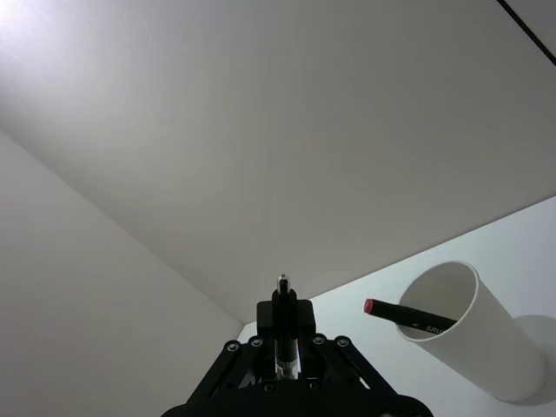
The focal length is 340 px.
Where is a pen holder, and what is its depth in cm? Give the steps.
Location: (486, 348)
Opposite edges: (442, 362), (506, 311)
Span in the image = √((506 - 442)² + (362 - 311)²) = 82 px
Real span ≈ 7.2 cm
Depth = focal length × real span / span in the image = 340 × 7.2 / 82 = 29.9 cm
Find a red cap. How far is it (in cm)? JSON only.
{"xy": [369, 306], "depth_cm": 32.1}
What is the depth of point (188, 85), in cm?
56.9
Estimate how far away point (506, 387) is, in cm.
29.4
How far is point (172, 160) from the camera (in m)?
0.707
